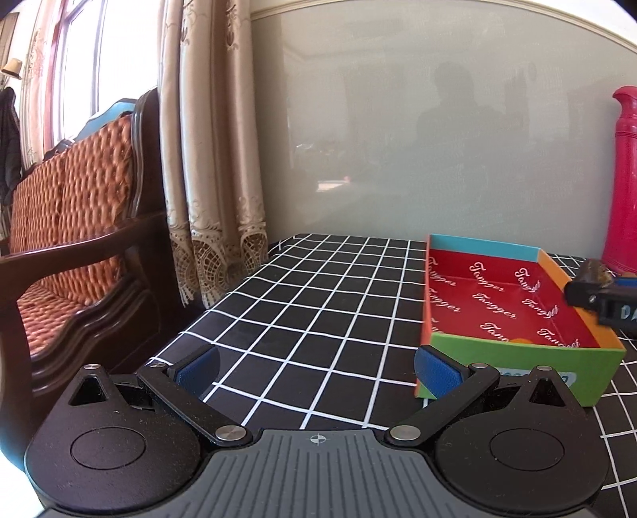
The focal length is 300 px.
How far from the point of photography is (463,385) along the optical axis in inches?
3.11

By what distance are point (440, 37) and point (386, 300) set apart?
0.525m

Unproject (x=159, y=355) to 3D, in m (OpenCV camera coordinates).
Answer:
(-0.149, 0.075, 0.243)

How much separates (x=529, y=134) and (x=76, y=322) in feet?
3.249

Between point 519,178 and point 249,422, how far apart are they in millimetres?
597

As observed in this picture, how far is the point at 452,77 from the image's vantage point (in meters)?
0.436

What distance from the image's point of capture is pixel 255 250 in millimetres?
624

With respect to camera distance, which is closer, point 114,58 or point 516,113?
point 516,113

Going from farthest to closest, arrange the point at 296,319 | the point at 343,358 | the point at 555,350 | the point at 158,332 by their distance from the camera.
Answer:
1. the point at 158,332
2. the point at 296,319
3. the point at 343,358
4. the point at 555,350

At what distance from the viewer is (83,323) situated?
0.476 metres

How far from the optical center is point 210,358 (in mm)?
118

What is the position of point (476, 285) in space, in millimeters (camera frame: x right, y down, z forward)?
(205, 13, 349)

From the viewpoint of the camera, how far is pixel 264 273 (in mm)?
414

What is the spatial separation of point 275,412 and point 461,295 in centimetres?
25.5

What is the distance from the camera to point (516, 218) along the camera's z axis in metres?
0.493

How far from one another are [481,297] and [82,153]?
1047 millimetres

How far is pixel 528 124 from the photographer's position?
0.416 m

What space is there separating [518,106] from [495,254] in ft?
1.119

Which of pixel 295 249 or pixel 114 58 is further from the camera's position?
pixel 114 58

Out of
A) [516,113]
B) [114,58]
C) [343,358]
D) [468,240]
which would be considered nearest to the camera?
[343,358]

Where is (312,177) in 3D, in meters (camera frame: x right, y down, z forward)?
(-0.012, -0.206, 0.609)

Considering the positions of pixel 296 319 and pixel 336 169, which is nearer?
pixel 296 319

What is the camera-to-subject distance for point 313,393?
206 mm
